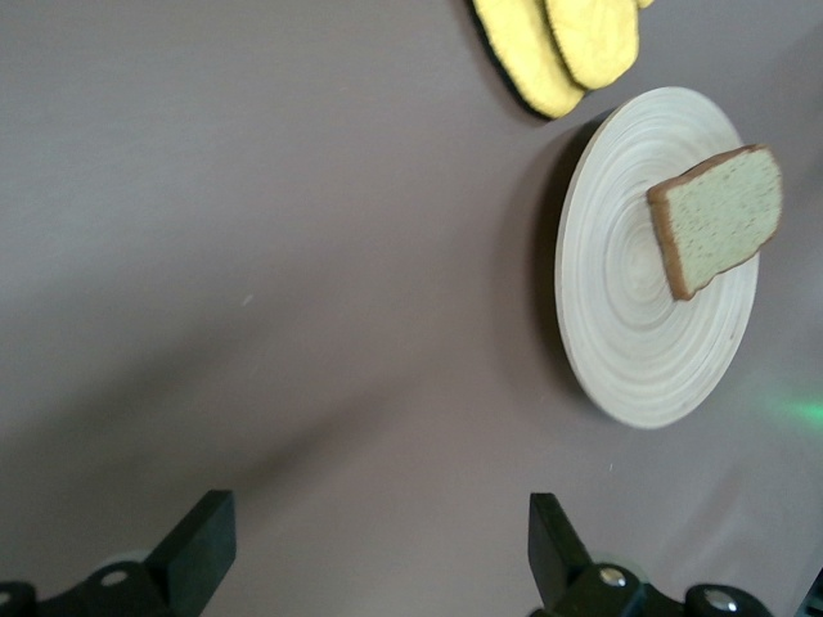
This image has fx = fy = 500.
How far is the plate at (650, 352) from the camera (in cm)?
44.1
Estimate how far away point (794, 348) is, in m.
0.68
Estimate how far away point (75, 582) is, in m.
0.25
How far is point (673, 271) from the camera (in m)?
0.46
